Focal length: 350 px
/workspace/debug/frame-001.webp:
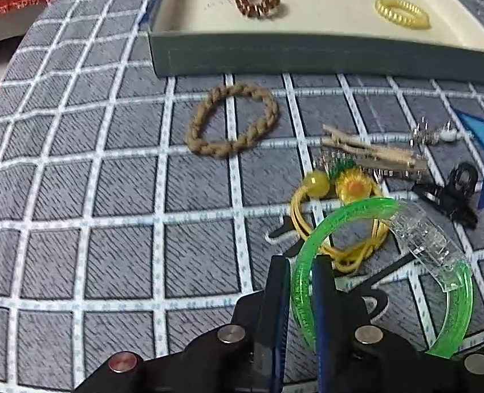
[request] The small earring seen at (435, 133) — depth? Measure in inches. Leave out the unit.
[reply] 7.9
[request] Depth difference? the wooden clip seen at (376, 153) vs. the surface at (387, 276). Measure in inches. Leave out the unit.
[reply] 1.2
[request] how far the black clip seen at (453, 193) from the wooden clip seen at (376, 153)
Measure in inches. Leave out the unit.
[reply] 1.9
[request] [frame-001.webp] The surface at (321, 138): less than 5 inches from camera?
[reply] Nope
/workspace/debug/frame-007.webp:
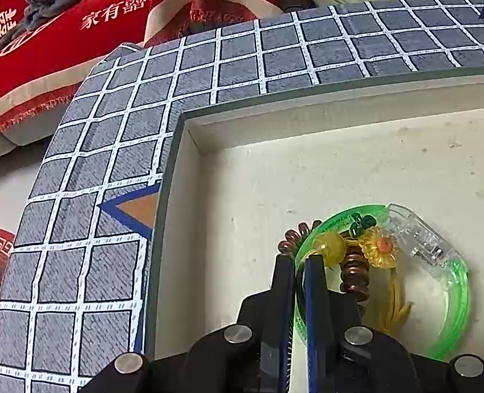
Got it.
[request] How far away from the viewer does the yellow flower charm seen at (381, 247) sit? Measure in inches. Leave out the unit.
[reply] 5.1
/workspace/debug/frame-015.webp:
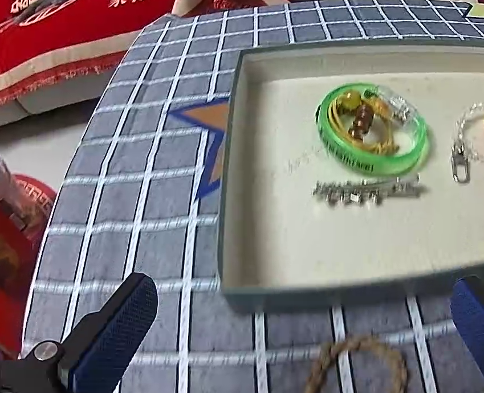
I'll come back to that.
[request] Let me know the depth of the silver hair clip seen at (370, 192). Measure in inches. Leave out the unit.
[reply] 7.9
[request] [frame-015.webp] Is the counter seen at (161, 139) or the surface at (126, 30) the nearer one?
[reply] counter seen at (161, 139)
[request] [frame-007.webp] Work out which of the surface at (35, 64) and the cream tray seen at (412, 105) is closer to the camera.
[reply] cream tray seen at (412, 105)
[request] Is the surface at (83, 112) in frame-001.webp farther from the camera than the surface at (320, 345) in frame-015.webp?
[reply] Yep
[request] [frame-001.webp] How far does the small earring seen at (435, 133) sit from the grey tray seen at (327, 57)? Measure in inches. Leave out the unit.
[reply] 3.5
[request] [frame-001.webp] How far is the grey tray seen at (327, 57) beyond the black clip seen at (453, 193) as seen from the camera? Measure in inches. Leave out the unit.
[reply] 2.3
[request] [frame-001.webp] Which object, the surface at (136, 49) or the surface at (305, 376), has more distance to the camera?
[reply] surface at (136, 49)
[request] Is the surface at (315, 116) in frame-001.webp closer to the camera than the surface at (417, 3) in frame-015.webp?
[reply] Yep
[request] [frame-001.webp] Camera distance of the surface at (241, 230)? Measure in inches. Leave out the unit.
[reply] 6.6
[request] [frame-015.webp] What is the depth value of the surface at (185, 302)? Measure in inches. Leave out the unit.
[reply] 7.3
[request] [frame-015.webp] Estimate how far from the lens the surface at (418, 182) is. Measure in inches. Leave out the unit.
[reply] 7.9
